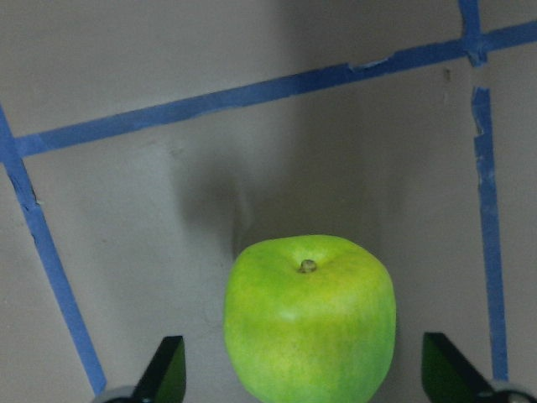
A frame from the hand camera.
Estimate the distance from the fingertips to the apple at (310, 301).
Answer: 2.3 cm
